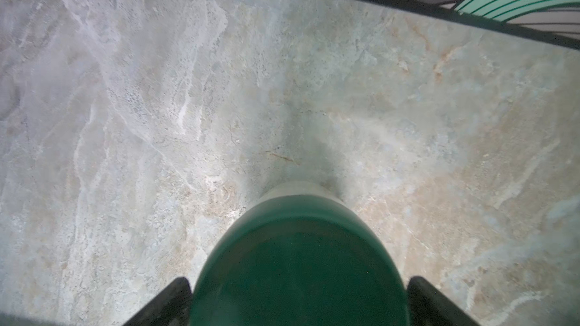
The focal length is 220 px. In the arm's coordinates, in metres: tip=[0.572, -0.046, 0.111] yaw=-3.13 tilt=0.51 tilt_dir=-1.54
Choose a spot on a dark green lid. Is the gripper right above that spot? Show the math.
Dark green lid: at (298, 285)
Spot straight below the gripper: (298, 284)
Error right in the picture ≈ 0.000 m
Error up in the picture ≈ 0.009 m
Picture right, in the arm's axes = (cos(yaw), sin(yaw)) = (cos(-3.13), sin(-3.13)) = (-1.000, -0.012)
Picture up, in the arm's axes = (-sin(yaw), cos(yaw)) = (0.012, -1.000)
Move = error right × picture right + error up × picture up = 0.000 × (-1.000, -0.012) + 0.009 × (0.012, -1.000) = (0.000, -0.009) m
New position = tip + move = (0.572, -0.046) + (0.000, -0.009) = (0.572, -0.055) m
Distance to move = √(0.000² + (-0.009)²) = 0.009 m
Lined up (within 0.02 m)? 0.009 < 0.02, so yes
